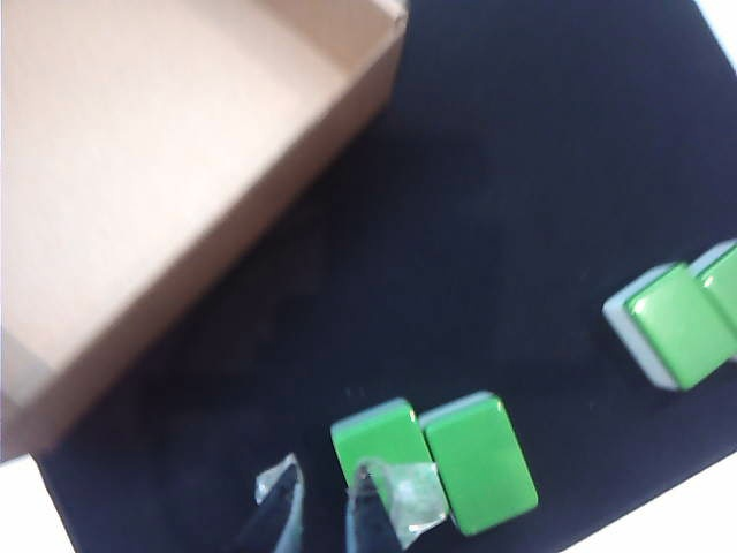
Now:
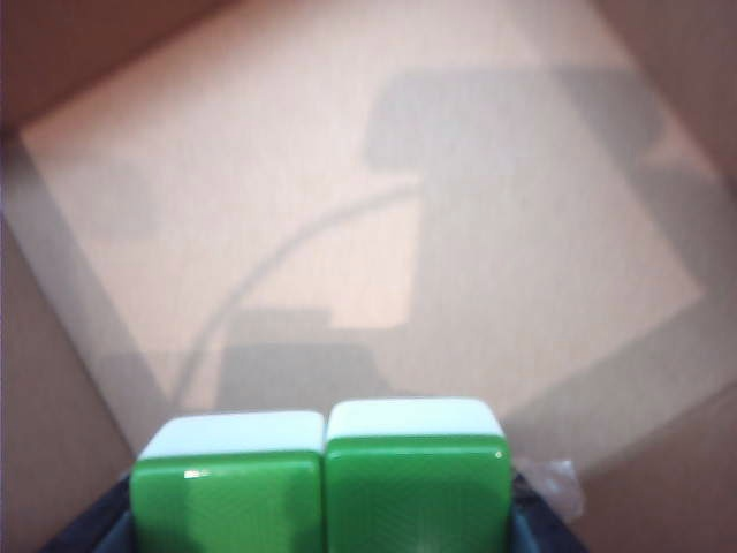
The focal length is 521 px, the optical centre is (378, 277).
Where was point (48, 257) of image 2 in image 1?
out of view
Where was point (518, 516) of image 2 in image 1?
on the gripper
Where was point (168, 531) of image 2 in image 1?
moved
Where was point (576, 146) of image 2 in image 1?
[193, 15]
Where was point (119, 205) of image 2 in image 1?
out of view
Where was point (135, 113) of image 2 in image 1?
out of view
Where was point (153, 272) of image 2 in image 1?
out of view
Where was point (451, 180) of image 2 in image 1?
[114, 56]
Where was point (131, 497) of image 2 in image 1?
on the gripper
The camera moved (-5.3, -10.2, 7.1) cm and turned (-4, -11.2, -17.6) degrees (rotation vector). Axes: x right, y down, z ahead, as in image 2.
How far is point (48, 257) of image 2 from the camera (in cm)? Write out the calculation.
Same point in image 1: out of view, so can't triangulate
Depth ≈ 16.0 cm
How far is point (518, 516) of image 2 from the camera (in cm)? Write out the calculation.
Same point in image 1: it moves with the camera, so can't triangulate
Depth ≈ 8.4 cm
